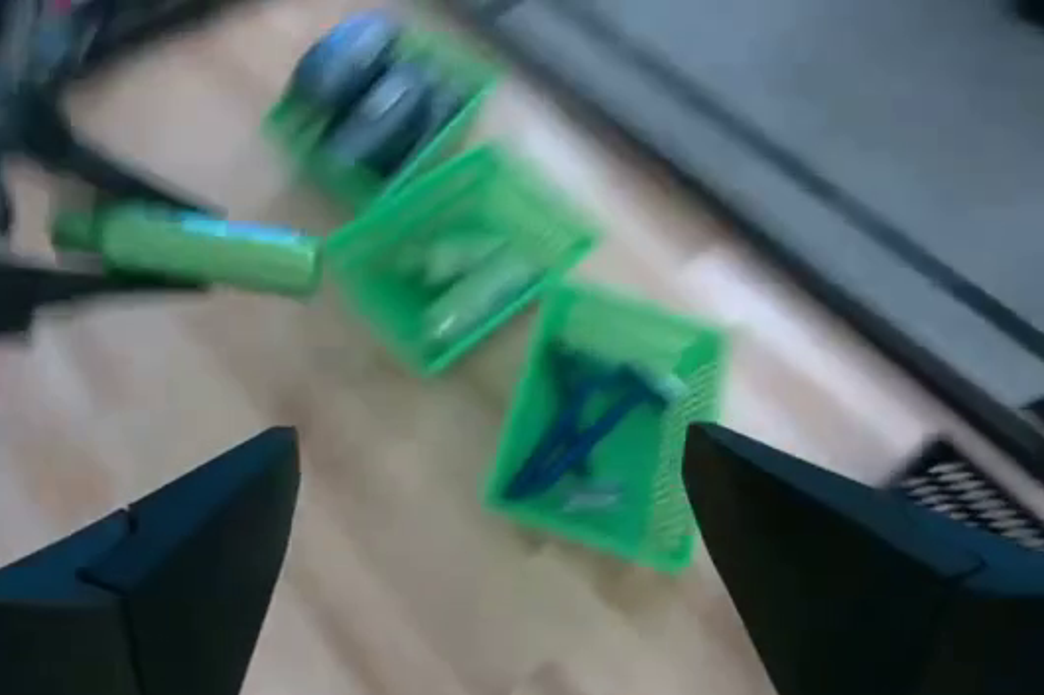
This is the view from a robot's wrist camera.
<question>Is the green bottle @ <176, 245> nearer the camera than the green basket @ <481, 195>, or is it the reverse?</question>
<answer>the green bottle</answer>
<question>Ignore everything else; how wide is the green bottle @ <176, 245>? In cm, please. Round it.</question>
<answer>about 2 cm</answer>
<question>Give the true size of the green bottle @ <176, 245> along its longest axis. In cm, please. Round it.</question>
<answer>about 10 cm</answer>
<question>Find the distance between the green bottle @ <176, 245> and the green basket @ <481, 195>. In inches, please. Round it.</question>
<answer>about 11 in</answer>
